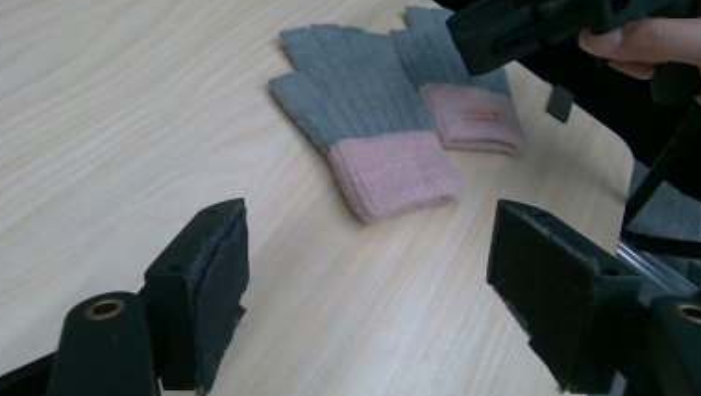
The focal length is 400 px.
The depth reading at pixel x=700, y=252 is 115.9 cm.
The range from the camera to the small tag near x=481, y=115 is 29.6 cm.
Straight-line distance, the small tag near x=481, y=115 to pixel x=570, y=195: 9.5 cm.
